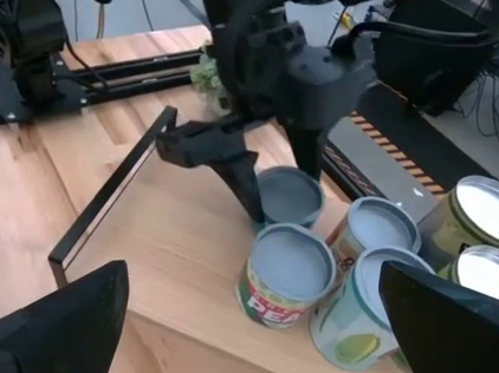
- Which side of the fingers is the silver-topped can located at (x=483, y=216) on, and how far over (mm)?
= 188 right
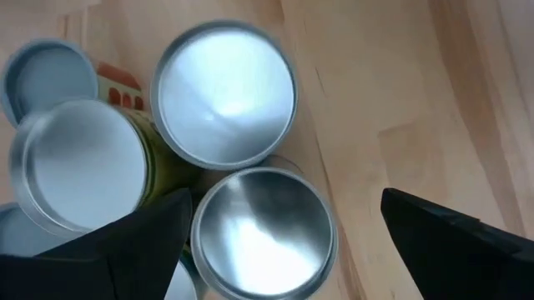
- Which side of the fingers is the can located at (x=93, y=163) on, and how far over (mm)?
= 91 left
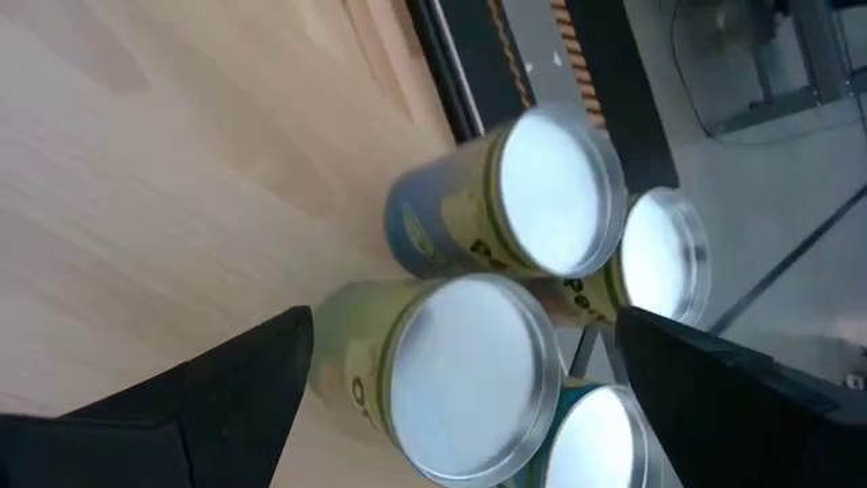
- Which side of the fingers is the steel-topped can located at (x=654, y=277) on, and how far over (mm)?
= 94 right
